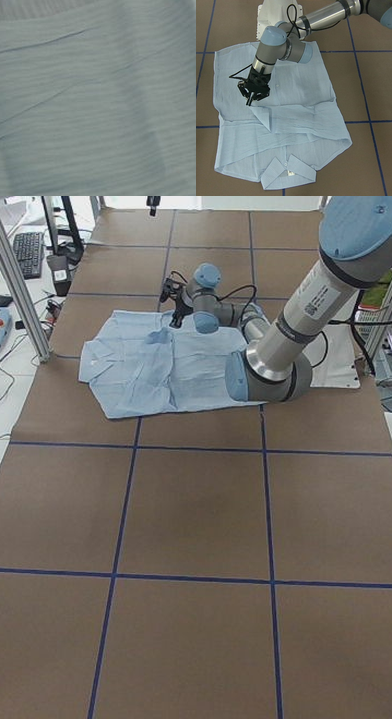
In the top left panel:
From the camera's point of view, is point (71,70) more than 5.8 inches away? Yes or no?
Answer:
yes
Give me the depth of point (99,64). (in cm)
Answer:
29.2 centimeters
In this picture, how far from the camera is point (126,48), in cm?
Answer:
30.4 centimeters
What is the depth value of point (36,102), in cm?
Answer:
26.4 centimeters
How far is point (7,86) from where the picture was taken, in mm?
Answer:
263 millimeters
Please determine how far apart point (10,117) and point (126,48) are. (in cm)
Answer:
9.3 centimeters
